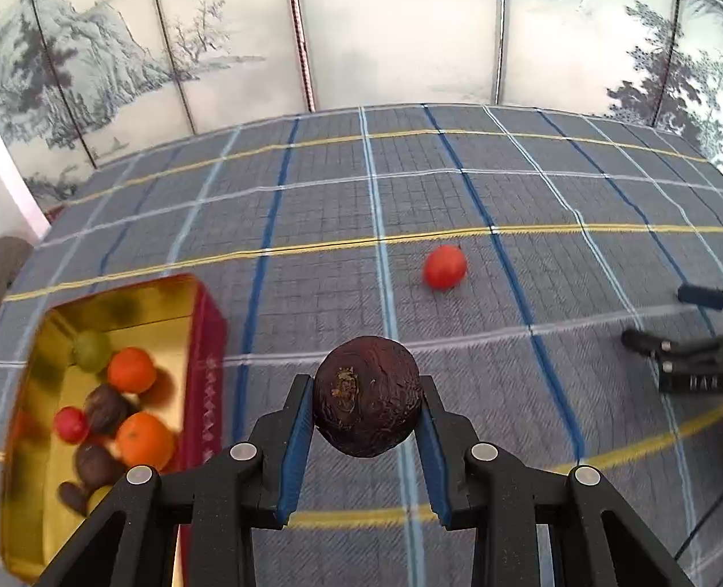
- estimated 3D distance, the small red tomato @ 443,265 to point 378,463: 142 millimetres
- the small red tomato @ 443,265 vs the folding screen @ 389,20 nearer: the small red tomato
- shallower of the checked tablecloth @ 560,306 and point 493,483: point 493,483
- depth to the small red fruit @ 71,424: 179 millimetres
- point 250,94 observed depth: 841 millimetres
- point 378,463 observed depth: 187 millimetres
